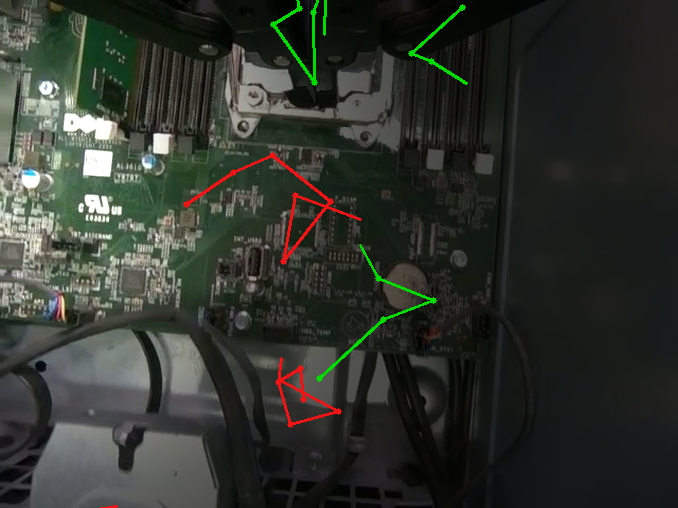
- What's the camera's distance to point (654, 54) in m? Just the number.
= 0.101
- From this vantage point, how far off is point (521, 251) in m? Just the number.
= 0.169
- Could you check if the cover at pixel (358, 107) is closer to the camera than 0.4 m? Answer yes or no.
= yes
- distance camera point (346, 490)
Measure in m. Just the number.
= 0.186
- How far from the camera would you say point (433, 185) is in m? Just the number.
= 0.190
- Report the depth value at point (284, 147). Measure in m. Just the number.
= 0.192
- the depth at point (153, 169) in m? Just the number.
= 0.192
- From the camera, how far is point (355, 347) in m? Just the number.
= 0.189
